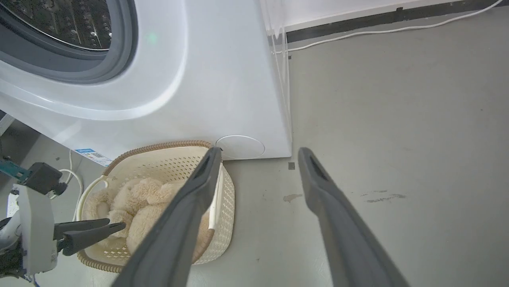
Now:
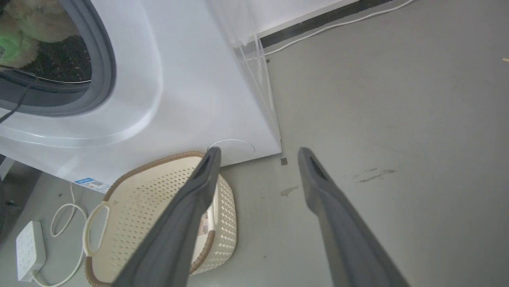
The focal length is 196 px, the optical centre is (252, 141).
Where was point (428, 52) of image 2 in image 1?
[458, 78]
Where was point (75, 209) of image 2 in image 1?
[71, 175]
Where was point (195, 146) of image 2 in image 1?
[203, 136]
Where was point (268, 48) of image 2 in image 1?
[292, 44]
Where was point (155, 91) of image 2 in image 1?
[174, 74]
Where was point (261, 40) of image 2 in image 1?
[287, 34]
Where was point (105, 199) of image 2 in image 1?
[105, 174]
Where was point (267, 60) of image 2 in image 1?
[289, 57]
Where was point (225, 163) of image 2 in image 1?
[231, 158]
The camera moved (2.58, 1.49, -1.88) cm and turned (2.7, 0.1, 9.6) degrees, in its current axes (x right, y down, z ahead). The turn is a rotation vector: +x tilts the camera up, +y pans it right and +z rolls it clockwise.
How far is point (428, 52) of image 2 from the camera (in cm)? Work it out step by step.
Match in image 1: (458, 78)
Lens distortion: too large to triangulate
Depth ≈ 52.1 cm
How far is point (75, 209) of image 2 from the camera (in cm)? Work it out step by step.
Match in image 1: (71, 175)
Lens distortion: too large to triangulate
Depth ≈ 71.2 cm
